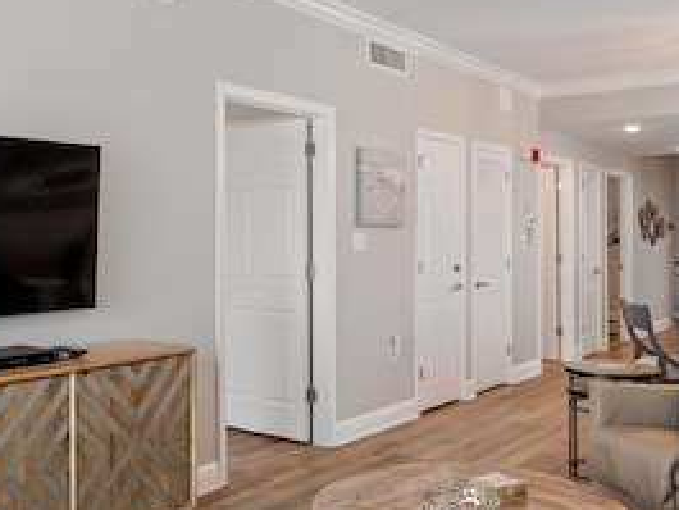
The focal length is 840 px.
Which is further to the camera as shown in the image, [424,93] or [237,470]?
[424,93]

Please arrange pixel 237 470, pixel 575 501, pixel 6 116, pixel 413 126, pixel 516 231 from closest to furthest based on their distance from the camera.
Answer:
pixel 575 501 → pixel 6 116 → pixel 237 470 → pixel 413 126 → pixel 516 231

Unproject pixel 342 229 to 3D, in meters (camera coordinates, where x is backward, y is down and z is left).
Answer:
(-5.12, -0.17, -0.02)

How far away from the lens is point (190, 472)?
3.58m

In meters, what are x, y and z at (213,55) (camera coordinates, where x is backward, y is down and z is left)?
(-4.16, -1.02, 0.64)

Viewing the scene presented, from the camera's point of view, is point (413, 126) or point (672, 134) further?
point (672, 134)

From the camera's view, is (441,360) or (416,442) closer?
(416,442)

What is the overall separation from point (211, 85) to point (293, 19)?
82 cm

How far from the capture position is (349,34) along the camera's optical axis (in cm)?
513

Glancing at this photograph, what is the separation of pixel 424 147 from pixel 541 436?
208cm

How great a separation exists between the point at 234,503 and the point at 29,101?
6.94 feet

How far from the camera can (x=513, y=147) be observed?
7141 millimetres

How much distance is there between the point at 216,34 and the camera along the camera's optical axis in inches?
164

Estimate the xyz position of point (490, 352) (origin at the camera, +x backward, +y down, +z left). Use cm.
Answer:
(-695, 78, -124)

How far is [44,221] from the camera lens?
10.8ft

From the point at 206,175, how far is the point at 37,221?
1.06 meters

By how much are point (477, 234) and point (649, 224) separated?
5.21m

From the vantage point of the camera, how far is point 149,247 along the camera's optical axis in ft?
12.7

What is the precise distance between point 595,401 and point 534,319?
3.82 meters

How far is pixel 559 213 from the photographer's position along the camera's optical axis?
8520 mm

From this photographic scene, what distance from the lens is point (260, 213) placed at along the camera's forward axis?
5.31 metres

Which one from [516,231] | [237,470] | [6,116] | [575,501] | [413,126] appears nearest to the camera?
[575,501]

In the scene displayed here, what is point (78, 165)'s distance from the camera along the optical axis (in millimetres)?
3415
